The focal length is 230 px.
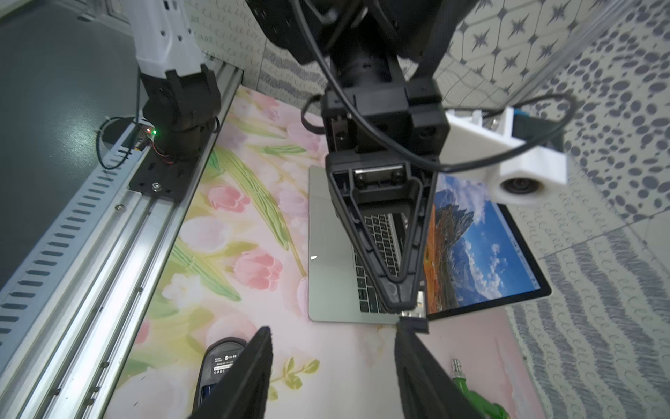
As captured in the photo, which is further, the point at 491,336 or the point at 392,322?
the point at 491,336

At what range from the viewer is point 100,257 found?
0.294 metres

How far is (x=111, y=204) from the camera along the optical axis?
0.329 m

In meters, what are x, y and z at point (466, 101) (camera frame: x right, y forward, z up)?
(0.400, 0.697, 0.286)

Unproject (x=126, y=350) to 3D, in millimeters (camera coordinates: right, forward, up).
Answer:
(-231, 263, -152)

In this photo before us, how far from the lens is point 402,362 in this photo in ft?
0.287

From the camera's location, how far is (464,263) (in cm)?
41.0

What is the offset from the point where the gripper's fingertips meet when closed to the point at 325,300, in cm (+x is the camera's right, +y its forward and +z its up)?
(-1.1, 28.8, -9.4)

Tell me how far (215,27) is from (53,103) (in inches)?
13.35

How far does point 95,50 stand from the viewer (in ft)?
1.481

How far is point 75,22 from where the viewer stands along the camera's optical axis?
46.5 centimetres

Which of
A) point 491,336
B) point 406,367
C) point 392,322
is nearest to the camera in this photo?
point 406,367

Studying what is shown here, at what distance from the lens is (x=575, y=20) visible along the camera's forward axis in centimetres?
54.5

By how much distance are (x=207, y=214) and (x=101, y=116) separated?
0.236 metres

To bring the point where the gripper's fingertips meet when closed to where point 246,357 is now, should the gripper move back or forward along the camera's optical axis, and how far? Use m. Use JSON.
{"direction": "back", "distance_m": 0.020}

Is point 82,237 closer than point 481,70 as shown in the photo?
Yes

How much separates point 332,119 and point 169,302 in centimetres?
31.5

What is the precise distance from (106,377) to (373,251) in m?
0.321

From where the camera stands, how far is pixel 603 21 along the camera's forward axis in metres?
0.529

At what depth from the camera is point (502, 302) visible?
353mm

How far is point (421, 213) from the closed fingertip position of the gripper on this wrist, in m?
0.074

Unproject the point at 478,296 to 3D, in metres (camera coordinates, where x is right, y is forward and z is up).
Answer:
(0.238, 0.378, -0.138)

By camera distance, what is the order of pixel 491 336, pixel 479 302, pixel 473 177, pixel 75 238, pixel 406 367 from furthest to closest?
1. pixel 491 336
2. pixel 479 302
3. pixel 75 238
4. pixel 473 177
5. pixel 406 367

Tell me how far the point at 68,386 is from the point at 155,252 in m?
0.141

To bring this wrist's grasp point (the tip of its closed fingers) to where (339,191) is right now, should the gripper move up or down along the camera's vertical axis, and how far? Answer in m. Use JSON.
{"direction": "up", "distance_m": 0.058}

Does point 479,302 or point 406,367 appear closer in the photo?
point 406,367

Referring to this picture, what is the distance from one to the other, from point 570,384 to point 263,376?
67.1 centimetres
